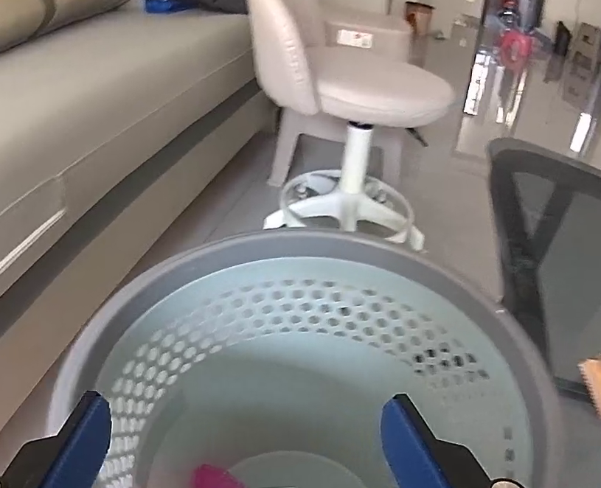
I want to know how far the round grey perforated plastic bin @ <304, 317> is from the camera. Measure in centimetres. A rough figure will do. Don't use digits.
Thirty-three centimetres

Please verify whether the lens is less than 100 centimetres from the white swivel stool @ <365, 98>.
Yes

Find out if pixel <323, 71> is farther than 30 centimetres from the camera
Yes

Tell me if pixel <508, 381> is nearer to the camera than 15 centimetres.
No

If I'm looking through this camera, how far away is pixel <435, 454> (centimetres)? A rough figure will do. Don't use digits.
Eight centimetres

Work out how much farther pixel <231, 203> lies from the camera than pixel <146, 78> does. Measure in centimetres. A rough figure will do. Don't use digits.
Fifty-seven centimetres

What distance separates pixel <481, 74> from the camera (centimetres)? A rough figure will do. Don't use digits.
Two hundred ninety-nine centimetres

